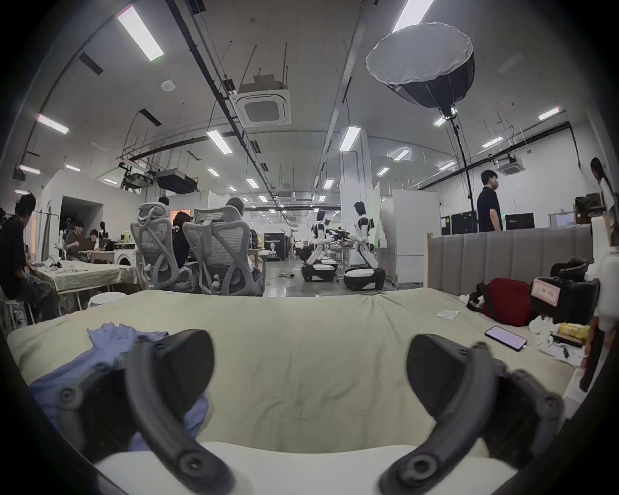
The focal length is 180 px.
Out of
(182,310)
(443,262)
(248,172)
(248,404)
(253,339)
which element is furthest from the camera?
(248,172)

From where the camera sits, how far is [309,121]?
508.6 centimetres

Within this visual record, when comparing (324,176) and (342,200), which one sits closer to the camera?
(342,200)

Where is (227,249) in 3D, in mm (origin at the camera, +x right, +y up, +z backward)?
(-547, -12, -1139)

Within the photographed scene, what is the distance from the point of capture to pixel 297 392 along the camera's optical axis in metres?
0.30

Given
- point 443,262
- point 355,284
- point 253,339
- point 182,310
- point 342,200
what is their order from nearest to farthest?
point 253,339, point 182,310, point 443,262, point 355,284, point 342,200

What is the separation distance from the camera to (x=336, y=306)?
2.826 feet

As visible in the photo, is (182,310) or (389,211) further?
(389,211)

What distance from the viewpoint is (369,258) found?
3095 mm

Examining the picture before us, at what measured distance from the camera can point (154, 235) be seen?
113.5 cm

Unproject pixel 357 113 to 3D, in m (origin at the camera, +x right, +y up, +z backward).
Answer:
(1.475, 4.241, -4.674)

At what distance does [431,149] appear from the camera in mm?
6022

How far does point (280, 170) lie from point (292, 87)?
13.491 feet

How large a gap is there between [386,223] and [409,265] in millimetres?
1006

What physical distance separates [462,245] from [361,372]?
0.87 meters

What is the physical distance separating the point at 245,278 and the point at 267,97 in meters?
2.96

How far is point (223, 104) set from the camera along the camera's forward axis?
8.492 ft

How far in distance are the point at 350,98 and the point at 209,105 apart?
12.801 feet

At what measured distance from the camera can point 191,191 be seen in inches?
235.83

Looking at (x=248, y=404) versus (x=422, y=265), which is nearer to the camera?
(x=248, y=404)

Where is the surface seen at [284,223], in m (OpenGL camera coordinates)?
(-1.052, 1.006, -7.529)

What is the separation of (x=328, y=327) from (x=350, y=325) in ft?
0.27

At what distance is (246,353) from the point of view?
0.43 meters
